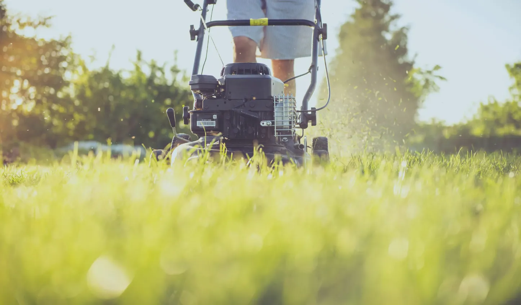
The depth of the control lever at [173, 123] is 2.38 meters.
The distance from the camera to the engine cover at [237, 103] is 2.20 meters.
The camera is separated from the mower handle bar at [260, 22] by 2.36 meters.
Measured in 3D, the distance from the engine cover at [237, 103] to the mower handle bar at [260, 22] is 0.34 meters.
